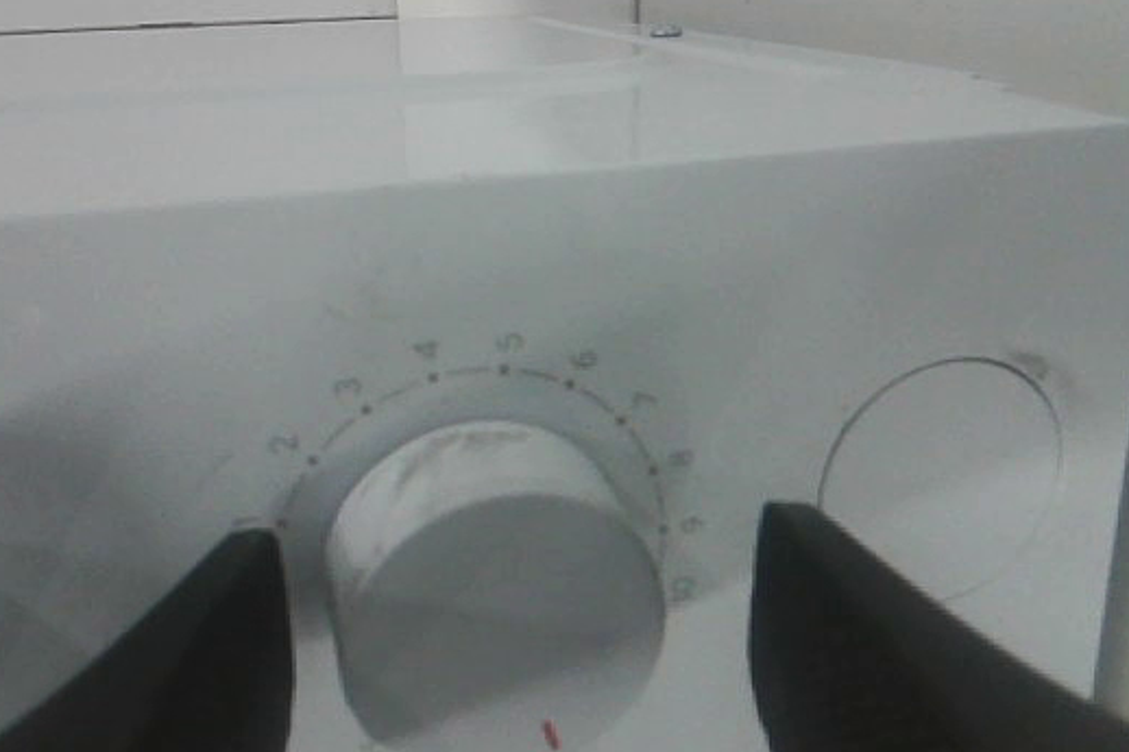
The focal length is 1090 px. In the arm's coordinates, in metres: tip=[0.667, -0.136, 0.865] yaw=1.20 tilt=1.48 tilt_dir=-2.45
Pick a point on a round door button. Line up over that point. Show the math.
Round door button: at (938, 476)
Going straight down, the gripper lands at: (495, 596)
Offset right in the image ≈ -0.010 m (as if seen from straight overhead; perspective puts the point's pixel right of the landing spot)
Offset up in the image ≈ 0.013 m
Image right, in the arm's axes = (cos(yaw), sin(yaw)) = (cos(1.20), sin(1.20)) = (0.362, 0.932)
Image up, in the arm's axes = (-sin(yaw), cos(yaw)) = (-0.932, 0.362)
Move = offset right × image right + offset up × image up = -0.010 × (0.362, 0.932) + 0.013 × (-0.932, 0.362) = (-0.016, -0.005) m
Goal = tip + move = (0.667, -0.136) + (-0.016, -0.005) = (0.651, -0.141) m
Distance to move = √((-0.016)² + (-0.005)²) = 0.017 m
Lined up to begin with (within 0.02 m)? 0.017 < 0.02, so yes
